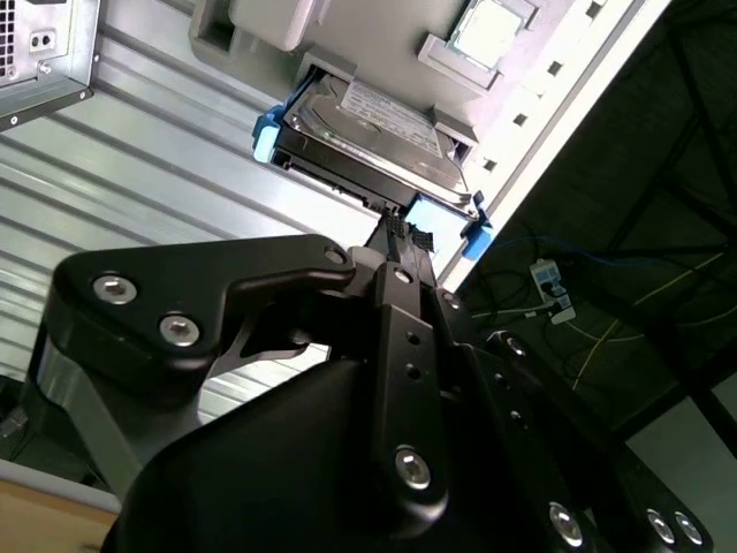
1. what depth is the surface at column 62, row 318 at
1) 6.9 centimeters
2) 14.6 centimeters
1) 6.9 centimeters
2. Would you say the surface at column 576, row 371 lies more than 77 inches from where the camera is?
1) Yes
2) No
2) No
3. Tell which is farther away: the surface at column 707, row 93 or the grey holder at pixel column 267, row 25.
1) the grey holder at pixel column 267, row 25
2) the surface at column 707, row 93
2) the surface at column 707, row 93
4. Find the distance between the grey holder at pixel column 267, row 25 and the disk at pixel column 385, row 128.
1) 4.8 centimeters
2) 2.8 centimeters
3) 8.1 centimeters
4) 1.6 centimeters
3) 8.1 centimeters
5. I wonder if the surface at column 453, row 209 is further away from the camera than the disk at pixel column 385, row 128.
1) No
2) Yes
1) No
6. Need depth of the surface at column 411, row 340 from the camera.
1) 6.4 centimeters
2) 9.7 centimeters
2) 9.7 centimeters
